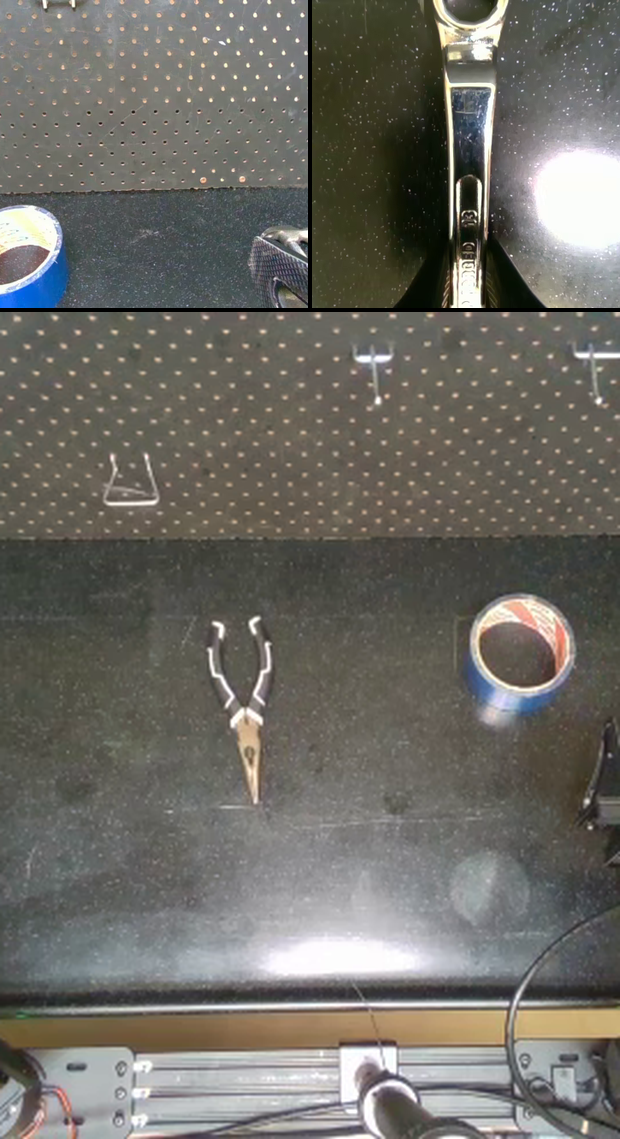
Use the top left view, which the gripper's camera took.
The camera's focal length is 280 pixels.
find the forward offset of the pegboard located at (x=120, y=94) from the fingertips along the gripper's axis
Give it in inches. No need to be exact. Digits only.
9
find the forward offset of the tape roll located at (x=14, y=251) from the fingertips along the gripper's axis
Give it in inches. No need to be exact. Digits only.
5
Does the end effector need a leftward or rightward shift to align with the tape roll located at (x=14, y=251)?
left
